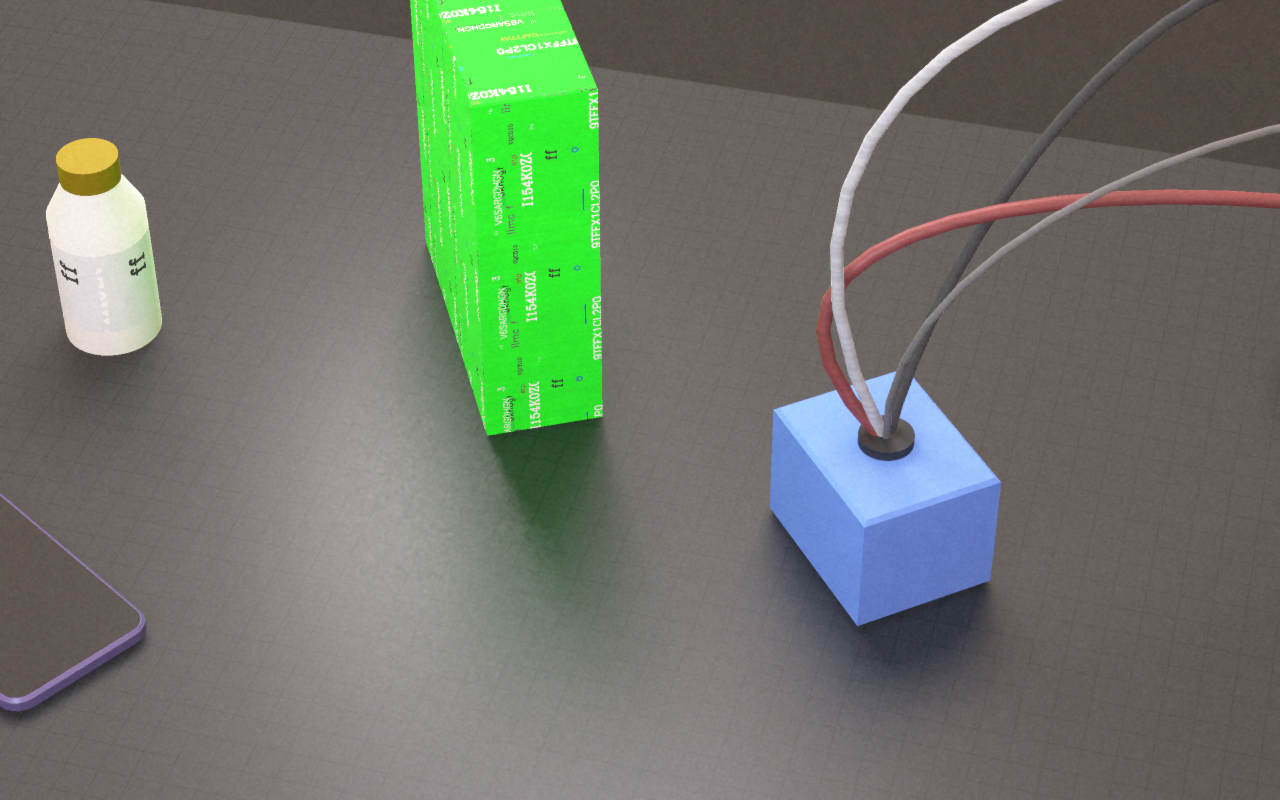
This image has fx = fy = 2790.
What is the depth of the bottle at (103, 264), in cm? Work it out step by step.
Real span ≈ 11.3 cm
Endpoints: (84, 139), (118, 354)
Span in the image = √((118 − 84)² + (354 − 139)²) = 218 px
Depth = focal length × real span / span in the image = 2790 × 11.3 / 218 = 144.6 cm
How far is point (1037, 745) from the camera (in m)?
1.201
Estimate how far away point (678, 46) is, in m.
2.877
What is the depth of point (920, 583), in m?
1.255
